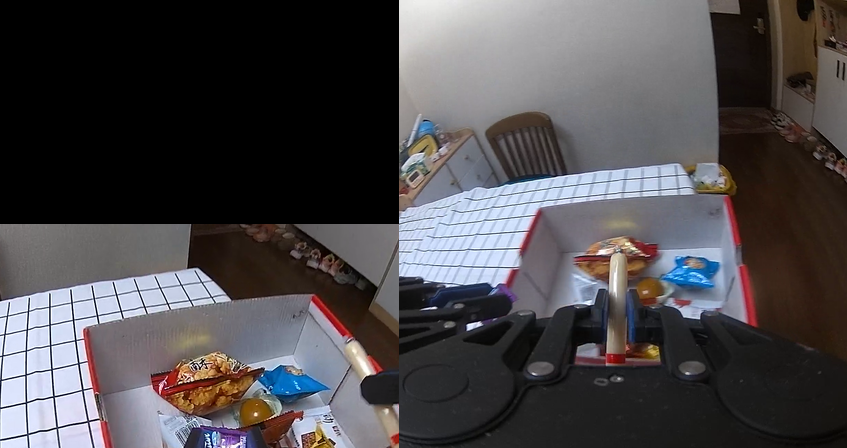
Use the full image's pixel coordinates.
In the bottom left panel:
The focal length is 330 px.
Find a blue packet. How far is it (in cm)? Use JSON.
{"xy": [290, 382], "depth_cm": 37.0}
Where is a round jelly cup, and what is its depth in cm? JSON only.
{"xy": [254, 411], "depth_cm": 35.6}
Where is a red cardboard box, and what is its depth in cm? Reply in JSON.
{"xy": [98, 402], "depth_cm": 25.3}
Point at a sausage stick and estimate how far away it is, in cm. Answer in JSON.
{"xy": [358, 359], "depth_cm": 20.0}
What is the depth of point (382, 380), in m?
0.176
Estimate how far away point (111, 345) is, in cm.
33.0
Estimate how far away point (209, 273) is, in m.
2.032
